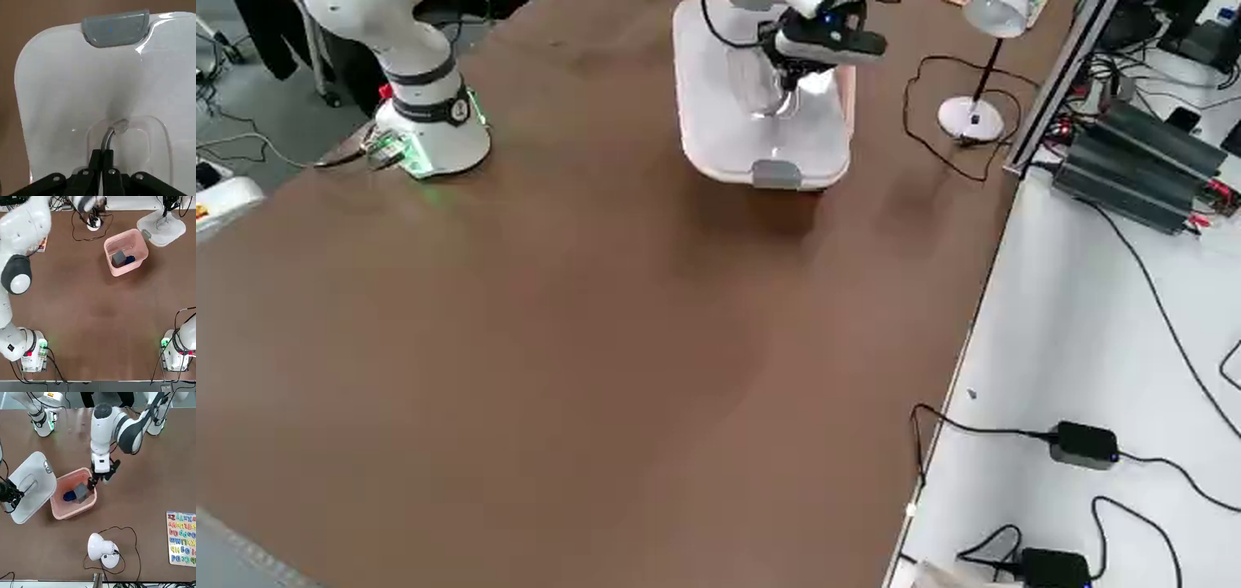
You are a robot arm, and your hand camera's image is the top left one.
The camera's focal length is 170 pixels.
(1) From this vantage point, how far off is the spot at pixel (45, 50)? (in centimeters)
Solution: 16.5
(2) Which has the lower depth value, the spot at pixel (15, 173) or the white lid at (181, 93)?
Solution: white lid at (181, 93)
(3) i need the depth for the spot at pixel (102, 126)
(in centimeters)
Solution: 17.7
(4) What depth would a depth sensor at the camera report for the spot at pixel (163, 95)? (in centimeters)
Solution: 17.4
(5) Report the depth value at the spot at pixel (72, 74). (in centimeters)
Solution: 17.0
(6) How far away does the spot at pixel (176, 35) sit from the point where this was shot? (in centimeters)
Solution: 15.6
